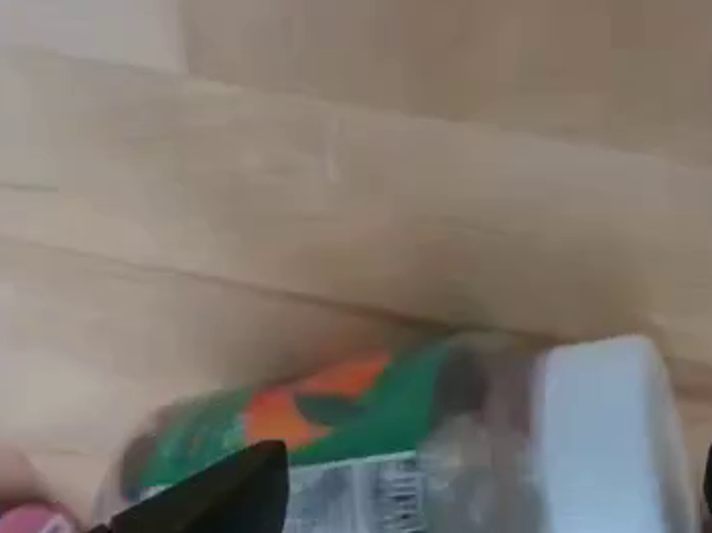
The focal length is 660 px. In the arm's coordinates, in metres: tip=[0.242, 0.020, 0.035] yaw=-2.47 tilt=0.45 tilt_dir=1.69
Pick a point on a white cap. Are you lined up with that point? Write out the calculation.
White cap: pixel (613, 473)
Going straight down, the gripper lands at: (506, 463)
Offset right in the picture ≈ 0.016 m
Offset up in the picture ≈ 0.006 m
Picture right, in the arm's axes = (cos(yaw), sin(yaw)) = (cos(-2.47), sin(-2.47)) = (-0.783, -0.622)
Picture up, in the arm's axes = (-sin(yaw), cos(yaw)) = (0.622, -0.783)
Move = offset right · picture right + offset up · picture up = 0.016 · (-0.783, -0.622) + 0.006 · (0.622, -0.783) = (-0.009, -0.015) m
New position = tip + move = (0.242, 0.020) + (-0.009, -0.015) = (0.233, 0.005) m
Distance to move = √((-0.009)² + (-0.015)²) = 0.017 m
Lined up (within 0.02 m)? 0.017 < 0.02, so yes
